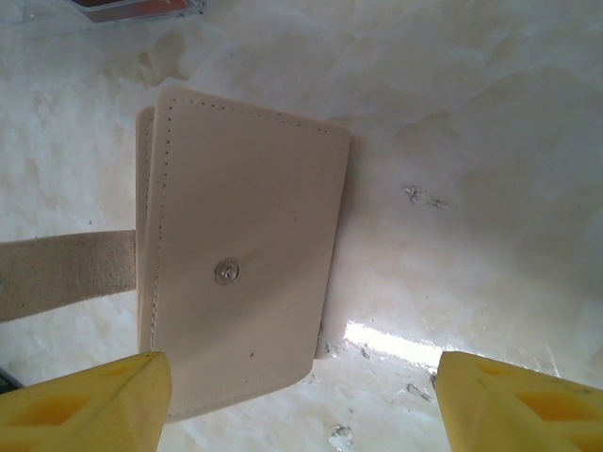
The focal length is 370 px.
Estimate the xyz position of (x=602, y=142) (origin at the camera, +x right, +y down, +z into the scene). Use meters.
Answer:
(0.088, -0.026, 0.107)

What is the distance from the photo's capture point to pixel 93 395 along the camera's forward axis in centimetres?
6.9

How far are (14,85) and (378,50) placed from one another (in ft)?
1.019

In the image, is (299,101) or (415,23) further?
(299,101)

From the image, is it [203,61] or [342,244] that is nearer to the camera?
[342,244]

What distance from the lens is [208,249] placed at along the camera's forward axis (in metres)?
0.113

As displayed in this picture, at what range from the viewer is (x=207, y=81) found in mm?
187

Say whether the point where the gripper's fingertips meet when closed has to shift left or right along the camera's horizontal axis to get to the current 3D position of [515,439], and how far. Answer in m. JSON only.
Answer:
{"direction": "right", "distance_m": 0.035}

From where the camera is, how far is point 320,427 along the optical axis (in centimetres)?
17.2

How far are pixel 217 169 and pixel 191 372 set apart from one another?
2.61 inches

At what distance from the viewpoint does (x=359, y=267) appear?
153 millimetres

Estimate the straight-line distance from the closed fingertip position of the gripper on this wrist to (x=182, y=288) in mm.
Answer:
44

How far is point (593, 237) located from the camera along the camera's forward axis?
11.1 centimetres

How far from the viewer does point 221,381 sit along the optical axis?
5.09 inches

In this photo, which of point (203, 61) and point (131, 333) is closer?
point (203, 61)

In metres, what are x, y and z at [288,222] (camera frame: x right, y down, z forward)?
(-0.005, -0.003, 0.132)

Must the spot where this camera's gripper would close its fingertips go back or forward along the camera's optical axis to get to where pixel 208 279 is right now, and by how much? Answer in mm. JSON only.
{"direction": "forward", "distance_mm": 23}

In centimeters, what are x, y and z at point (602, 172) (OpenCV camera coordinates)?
(8.9, -1.7, 10.8)

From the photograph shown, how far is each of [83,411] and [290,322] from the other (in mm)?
88

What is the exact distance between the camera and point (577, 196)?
11.2 centimetres

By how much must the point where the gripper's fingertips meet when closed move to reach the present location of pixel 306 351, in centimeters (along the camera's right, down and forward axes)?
(0.1, 1.6, 6.3)

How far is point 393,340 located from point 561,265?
2.55 inches

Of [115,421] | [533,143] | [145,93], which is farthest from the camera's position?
[145,93]

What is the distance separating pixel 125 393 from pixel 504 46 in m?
0.143

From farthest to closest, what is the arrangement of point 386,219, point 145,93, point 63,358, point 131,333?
point 63,358 > point 131,333 > point 145,93 > point 386,219

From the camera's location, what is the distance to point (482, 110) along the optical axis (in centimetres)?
12.3

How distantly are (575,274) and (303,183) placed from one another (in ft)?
0.300
